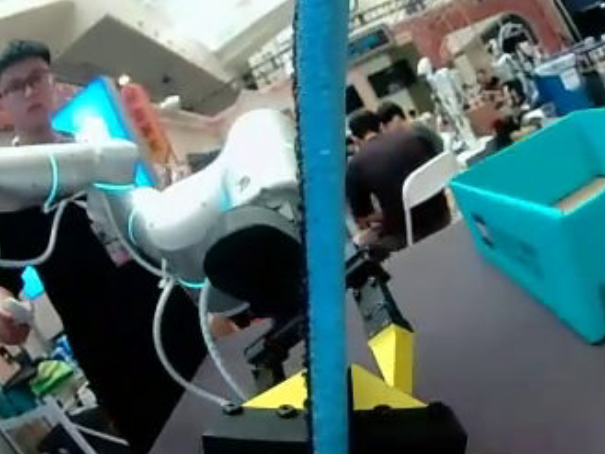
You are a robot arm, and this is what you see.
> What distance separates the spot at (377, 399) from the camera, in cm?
about 8.9 centimetres
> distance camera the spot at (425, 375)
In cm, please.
about 40.7 centimetres
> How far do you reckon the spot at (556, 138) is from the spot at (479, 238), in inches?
about 9.6 inches
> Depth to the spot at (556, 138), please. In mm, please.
about 568 millimetres
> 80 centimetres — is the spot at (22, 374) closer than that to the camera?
no
